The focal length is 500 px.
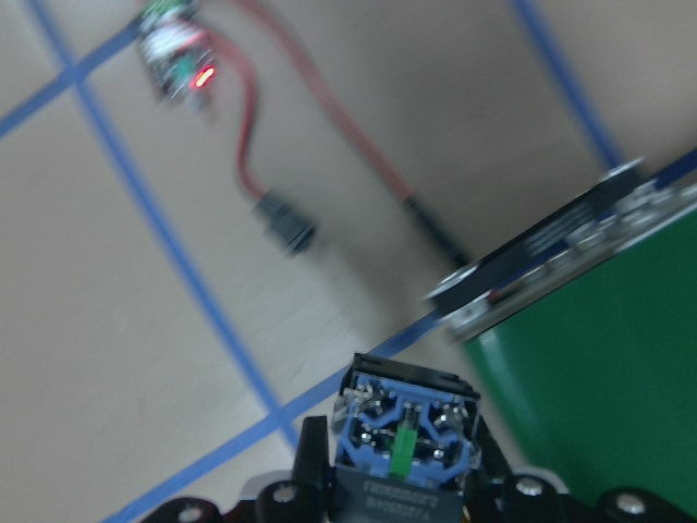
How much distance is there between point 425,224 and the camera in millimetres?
291

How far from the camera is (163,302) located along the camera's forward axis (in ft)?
1.009

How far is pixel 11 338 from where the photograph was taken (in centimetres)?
31.5

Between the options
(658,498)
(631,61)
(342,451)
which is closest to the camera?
(658,498)

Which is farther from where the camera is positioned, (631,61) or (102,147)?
(102,147)

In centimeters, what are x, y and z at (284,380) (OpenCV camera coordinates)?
(-4.0, 7.1, 30.5)

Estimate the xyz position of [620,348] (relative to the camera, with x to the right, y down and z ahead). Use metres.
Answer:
(0.117, 0.037, 0.220)

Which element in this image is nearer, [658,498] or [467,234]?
[658,498]

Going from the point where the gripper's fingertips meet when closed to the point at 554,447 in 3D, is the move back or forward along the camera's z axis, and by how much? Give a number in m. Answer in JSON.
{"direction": "forward", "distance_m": 0.064}

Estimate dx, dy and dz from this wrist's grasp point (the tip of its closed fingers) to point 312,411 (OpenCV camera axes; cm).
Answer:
(-3.6, 3.2, 14.4)

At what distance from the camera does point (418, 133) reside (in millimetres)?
292

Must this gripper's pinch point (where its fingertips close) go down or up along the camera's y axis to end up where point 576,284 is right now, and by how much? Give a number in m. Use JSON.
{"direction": "up", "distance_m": 0.048}

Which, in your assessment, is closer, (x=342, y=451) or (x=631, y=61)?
(x=342, y=451)

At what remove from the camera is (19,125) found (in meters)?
0.308

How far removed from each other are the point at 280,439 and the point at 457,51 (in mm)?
251

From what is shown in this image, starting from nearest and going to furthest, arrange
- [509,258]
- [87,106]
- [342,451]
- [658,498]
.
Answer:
[658,498] < [342,451] < [509,258] < [87,106]

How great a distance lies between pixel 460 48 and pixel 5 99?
0.275m

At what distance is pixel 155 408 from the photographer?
12.27 inches

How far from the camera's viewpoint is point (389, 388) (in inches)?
5.28

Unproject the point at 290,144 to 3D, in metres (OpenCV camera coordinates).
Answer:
(-0.036, -0.070, 0.297)

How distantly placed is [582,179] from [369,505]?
0.241 m

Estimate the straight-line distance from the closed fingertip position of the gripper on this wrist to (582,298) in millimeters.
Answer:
114

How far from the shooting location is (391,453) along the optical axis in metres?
0.130

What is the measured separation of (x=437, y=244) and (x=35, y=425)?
27.5 cm

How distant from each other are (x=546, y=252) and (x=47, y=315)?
29.2cm

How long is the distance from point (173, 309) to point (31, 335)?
0.094 metres

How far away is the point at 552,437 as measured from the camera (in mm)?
224
